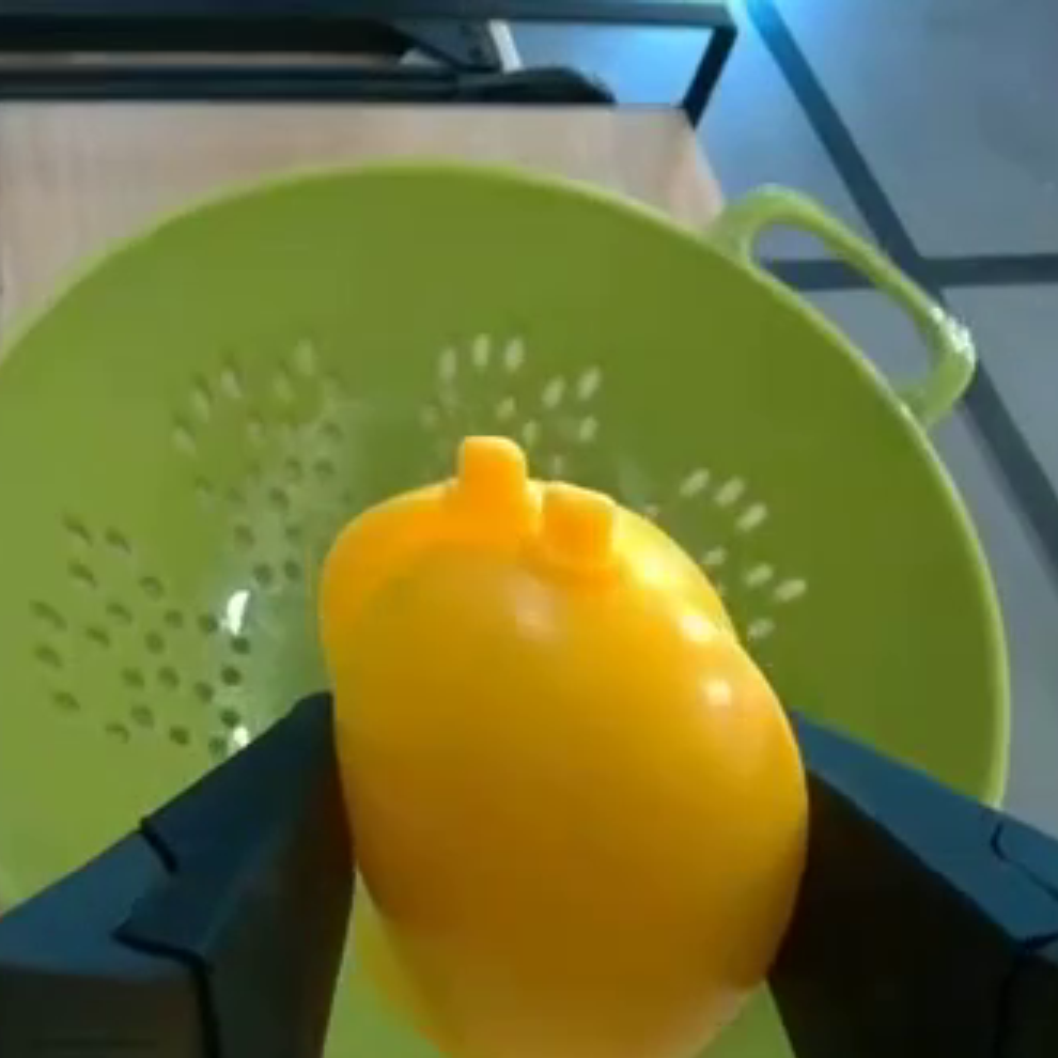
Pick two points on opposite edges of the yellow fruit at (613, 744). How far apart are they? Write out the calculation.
True size ≈ 3.7 cm
Endpoints: (352, 817), (778, 699)
Size in the image = √((778 - 352)² + (817 - 699)²) = 442 px
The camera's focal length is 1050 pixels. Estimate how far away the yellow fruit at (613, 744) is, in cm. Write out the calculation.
Depth = focal length · true size / size in the image = 1050 · 3.7 / 442 = 8.8 cm
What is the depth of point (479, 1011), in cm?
8.8
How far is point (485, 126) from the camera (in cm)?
48.8
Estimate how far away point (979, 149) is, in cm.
209.0
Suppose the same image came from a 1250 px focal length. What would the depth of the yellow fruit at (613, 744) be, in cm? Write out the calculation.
Depth = focal length · true size / size in the image = 1250 · 3.7 / 442 = 10.5 cm
